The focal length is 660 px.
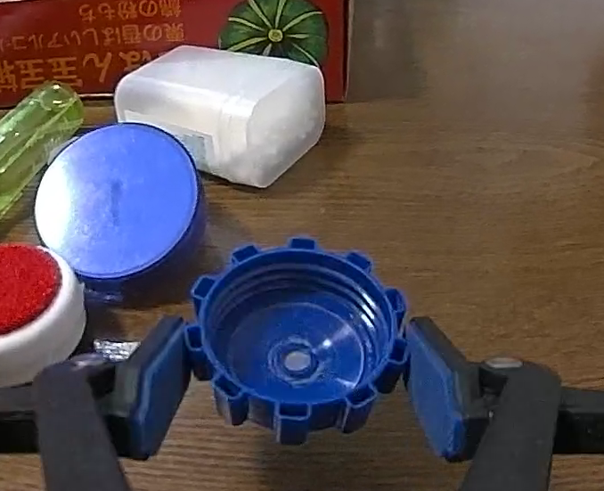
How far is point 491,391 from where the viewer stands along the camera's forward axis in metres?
0.104

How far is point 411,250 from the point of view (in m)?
0.259

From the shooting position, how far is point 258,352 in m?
0.148

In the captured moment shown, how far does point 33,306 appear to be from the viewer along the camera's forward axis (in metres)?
0.197

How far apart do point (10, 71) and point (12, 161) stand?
0.352 ft

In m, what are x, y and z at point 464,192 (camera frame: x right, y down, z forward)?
(0.072, -0.023, 0.289)

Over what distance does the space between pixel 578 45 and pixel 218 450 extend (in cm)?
38.4

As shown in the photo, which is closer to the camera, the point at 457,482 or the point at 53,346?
the point at 457,482

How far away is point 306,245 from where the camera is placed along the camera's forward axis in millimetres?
159

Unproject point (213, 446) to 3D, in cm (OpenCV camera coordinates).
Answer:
(-2.6, 6.0, 19.1)

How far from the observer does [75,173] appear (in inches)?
9.61

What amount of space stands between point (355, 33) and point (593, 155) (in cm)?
20.7

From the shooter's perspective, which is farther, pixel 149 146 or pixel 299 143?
pixel 299 143

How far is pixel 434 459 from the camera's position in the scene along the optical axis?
0.184m

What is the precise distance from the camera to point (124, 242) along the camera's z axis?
0.232 meters

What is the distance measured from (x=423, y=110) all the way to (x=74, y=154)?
0.627 feet

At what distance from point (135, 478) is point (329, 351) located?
0.077 metres

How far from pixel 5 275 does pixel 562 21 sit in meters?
0.441

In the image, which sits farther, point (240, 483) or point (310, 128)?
point (310, 128)

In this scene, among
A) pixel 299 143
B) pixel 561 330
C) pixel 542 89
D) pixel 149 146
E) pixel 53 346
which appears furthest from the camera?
pixel 542 89

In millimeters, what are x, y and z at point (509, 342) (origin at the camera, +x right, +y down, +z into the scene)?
(70, 34, 217)

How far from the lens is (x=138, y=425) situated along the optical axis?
9.8 centimetres

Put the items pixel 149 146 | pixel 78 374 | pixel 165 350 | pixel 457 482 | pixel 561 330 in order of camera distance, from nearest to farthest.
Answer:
pixel 78 374 → pixel 165 350 → pixel 457 482 → pixel 561 330 → pixel 149 146
